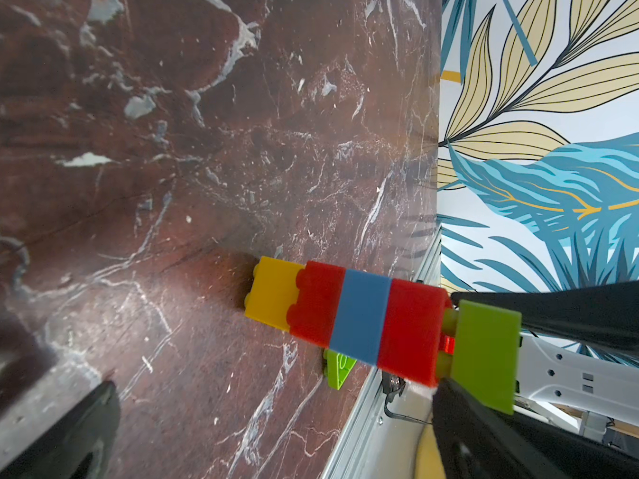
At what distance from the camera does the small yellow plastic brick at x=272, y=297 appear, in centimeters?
Around 16.5 cm.
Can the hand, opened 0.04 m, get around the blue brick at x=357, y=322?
yes
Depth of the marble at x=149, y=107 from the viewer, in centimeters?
The camera is 12.4 cm from the marble at x=149, y=107.
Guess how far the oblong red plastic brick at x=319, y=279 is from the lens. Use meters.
0.149 m from the camera.
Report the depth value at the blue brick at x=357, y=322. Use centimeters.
Maybe 13.1 cm.
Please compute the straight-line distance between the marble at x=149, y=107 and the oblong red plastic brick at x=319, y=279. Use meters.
0.100 m
